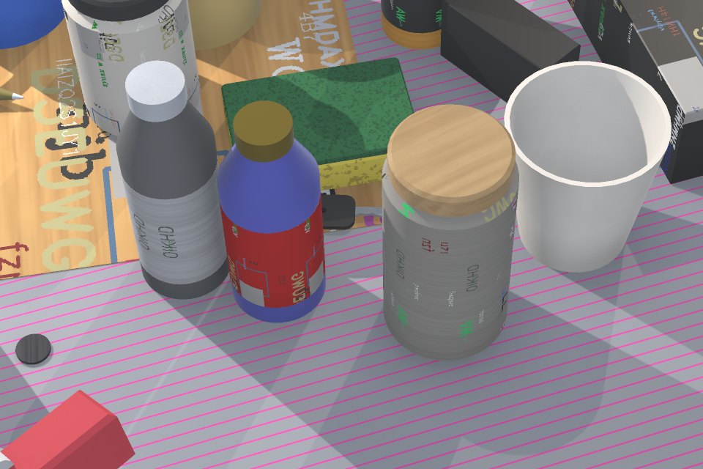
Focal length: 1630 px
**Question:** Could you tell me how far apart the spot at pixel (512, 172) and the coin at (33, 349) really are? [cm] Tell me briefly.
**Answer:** The distance is about 29.3 cm.

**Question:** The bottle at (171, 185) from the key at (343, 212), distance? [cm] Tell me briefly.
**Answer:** Straight line: 14.4 cm.

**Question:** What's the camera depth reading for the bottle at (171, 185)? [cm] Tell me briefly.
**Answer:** 84.5 cm.

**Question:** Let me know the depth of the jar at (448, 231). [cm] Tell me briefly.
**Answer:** I'd say 79.9 cm.

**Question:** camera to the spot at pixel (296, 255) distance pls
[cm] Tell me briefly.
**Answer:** I'd say 87.2 cm.

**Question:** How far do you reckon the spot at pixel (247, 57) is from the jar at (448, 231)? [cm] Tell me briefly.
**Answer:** 28.8 cm or so.

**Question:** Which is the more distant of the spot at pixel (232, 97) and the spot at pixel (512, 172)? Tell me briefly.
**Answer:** The farther one is the spot at pixel (232, 97).

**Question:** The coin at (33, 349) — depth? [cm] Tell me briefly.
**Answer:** The coin at (33, 349) sits about 90.7 cm away.

